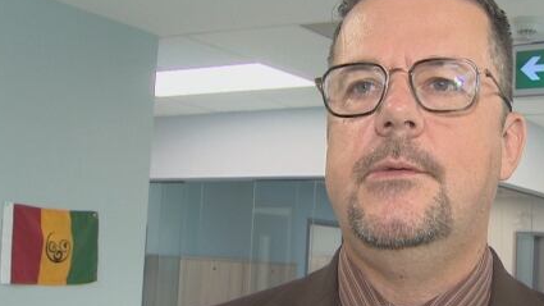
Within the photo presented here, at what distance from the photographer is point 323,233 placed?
19.6 feet

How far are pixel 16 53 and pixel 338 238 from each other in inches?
121

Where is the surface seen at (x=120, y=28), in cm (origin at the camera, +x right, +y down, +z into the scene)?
(-73, -60, 419)

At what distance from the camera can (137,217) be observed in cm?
427

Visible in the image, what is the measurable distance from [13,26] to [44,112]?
1.27 feet

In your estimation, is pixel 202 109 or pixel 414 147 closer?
pixel 414 147

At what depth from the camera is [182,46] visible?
468cm

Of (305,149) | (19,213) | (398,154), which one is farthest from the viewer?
(305,149)

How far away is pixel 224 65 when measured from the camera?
16.8ft

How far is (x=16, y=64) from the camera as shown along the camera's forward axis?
3.69m

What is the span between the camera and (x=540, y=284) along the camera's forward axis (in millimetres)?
6940

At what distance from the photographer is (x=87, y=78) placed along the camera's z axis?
13.2 feet

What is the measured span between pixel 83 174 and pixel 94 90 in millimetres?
402

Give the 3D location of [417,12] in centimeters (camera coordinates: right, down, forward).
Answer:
(21, -21, 122)

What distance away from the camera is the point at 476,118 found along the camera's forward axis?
118cm

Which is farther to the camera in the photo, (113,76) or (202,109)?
(202,109)

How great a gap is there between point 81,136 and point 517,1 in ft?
6.72

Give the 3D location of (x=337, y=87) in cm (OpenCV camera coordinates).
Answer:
(10, -9, 122)

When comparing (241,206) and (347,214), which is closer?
(347,214)

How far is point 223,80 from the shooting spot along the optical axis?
5.52 metres

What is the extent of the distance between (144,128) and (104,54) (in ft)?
1.41

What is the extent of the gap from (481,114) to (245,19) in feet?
9.44

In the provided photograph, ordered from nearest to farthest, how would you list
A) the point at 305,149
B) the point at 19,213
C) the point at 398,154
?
the point at 398,154, the point at 19,213, the point at 305,149
